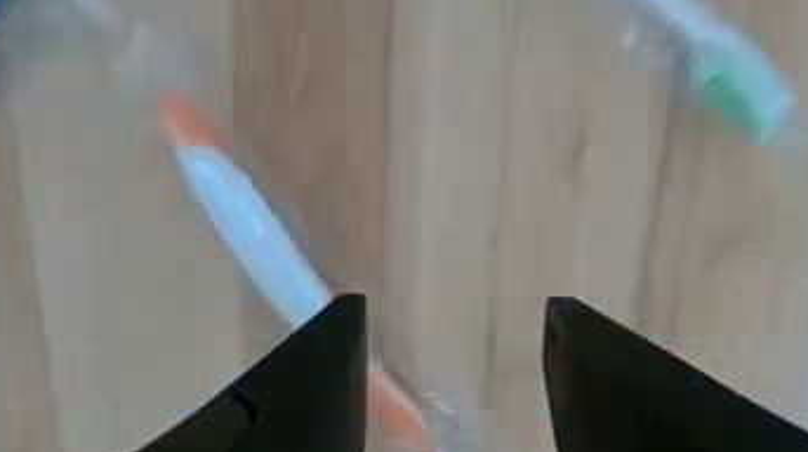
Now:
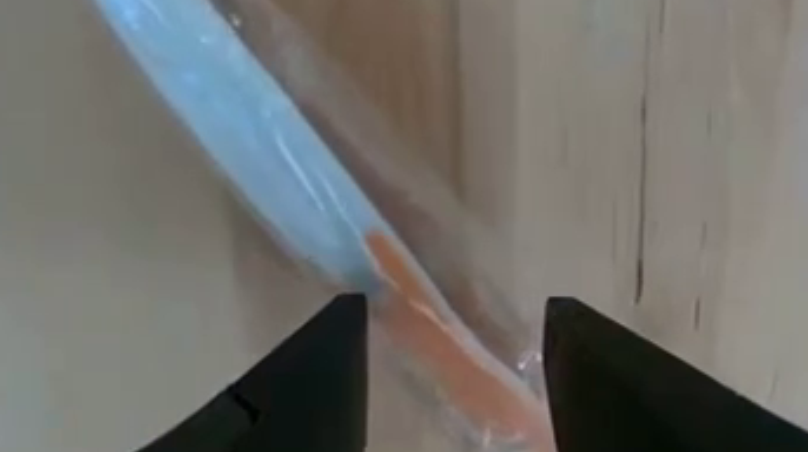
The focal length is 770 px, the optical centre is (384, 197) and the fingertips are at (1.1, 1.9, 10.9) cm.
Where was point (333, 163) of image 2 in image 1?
[312, 273]
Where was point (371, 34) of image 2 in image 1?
[335, 197]
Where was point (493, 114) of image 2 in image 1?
[406, 244]
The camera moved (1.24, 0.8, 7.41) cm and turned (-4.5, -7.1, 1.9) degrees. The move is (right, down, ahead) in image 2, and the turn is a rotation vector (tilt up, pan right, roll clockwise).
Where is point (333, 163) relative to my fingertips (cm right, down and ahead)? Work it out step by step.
Same point in image 1: (312, 273)
Lens distortion: small
With the camera's turn undone = (312, 273) rotated by (4.5, 7.1, -1.9) degrees = (409, 213)
Disparity in x = 409 - 333 = 76 px
Pixels from centre = 409 - 384 = 25 px
Depth = (focal length · move right - pixels from centre · move ahead) / disparity = (770 · 1.24 - 25 · 7.41) / 76 = (954.8 - 185.25) / 76 = 769.55 / 76 = 10.1 cm
Right of the camera = (x - centre x) · depth / focal length = (333 - 384) · 10.1 / 770 = -0.7 cm
Down from the camera = (y - centre y) · depth / focal length = (163 - 197) · 10.1 / 770 = -0.4 cm
From the fingertips = (right, down, depth) - fingertips = (-0.7, -0.4, 10.1) - (1.1, 1.9, 10.9) = (-1.8, -2.3, -0.8) cm
Between the fingers? no
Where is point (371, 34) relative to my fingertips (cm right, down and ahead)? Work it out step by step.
Same point in image 1: (335, 197)
Lens distortion: small
With the camera's turn undone = (335, 197) rotated by (4.5, 7.1, -1.9) degrees = (430, 136)
Disparity in y = 136 - 34 = 102 px
Pixels from centre = 136 - 197 = -61 px
Depth = (focal length · move down - pixels from centre · move ahead) / disparity = (770 · 0.8 - (-61) · 7.41) / 102 = (616 - (-452.01)) / 102 = 1068.01 / 102 = 10.5 cm
Right of the camera = (x - centre x) · depth / focal length = (371 - 384) · 10.5 / 770 = -0.2 cm
Down from the camera = (y - centre y) · depth / focal length = (34 - 197) · 10.5 / 770 = -2.2 cm
From the fingertips = (right, down, depth) - fingertips = (-0.2, -2.2, 10.5) - (1.1, 1.9, 10.9) = (-1.3, -4.1, -0.4) cm
Between the fingers? no
